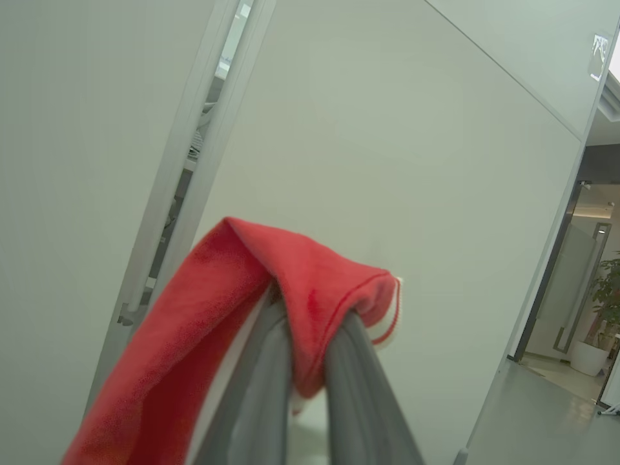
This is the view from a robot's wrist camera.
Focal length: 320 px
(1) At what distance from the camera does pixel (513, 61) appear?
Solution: 757 millimetres
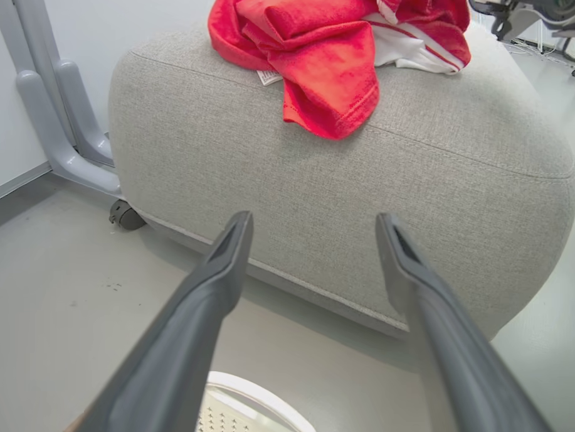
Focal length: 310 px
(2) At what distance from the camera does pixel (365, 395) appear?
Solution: 408 millimetres
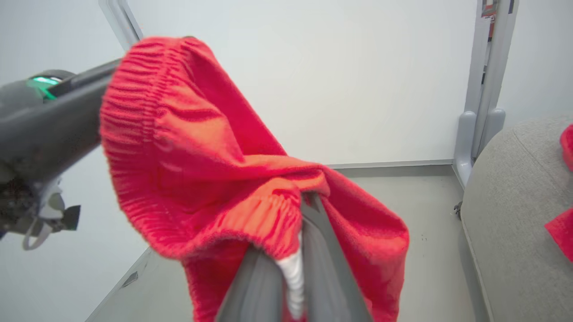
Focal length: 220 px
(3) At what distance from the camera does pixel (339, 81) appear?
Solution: 639 millimetres
